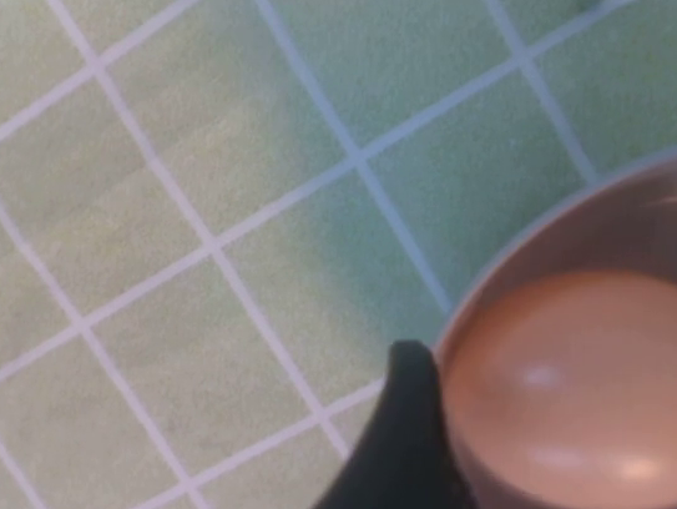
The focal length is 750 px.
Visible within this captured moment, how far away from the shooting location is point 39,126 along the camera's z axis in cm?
18.5

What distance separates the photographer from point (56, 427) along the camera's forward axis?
20.1cm

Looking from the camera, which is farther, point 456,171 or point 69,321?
point 69,321

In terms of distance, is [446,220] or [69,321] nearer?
[446,220]

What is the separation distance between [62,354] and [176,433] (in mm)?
36

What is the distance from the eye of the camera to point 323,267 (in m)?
0.179

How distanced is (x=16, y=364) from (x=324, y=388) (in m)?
0.083

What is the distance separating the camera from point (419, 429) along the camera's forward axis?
8.4 centimetres

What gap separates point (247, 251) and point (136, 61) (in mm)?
51

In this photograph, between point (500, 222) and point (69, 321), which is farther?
point (69, 321)

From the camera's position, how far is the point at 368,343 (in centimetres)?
18.1

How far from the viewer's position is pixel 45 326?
0.196m

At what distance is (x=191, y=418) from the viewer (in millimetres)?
194

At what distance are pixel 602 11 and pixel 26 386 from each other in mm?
166

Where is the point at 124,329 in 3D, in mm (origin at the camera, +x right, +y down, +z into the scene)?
(-55, 19, 192)

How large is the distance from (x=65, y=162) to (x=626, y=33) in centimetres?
13.1

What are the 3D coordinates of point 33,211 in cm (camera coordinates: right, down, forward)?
(-7.7, -1.1, 19.0)

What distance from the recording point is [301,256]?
0.180 m

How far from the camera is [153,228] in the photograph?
18.5cm

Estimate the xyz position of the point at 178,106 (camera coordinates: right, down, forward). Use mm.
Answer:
(-38, -35, 178)

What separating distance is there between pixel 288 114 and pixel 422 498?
0.118 meters
